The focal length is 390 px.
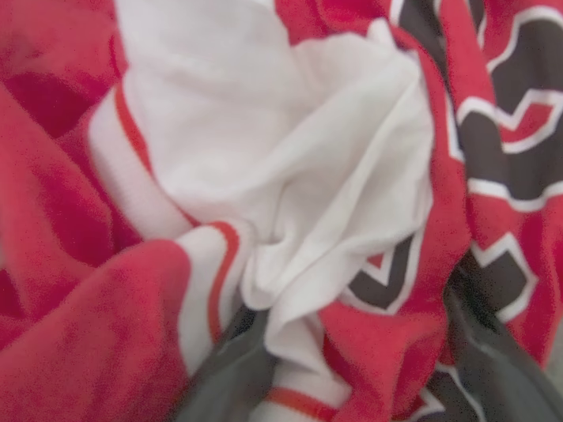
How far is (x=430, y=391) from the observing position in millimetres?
81

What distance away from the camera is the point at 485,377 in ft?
0.23

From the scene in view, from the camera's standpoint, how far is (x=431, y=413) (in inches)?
3.12

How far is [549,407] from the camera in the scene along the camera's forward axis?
56 mm
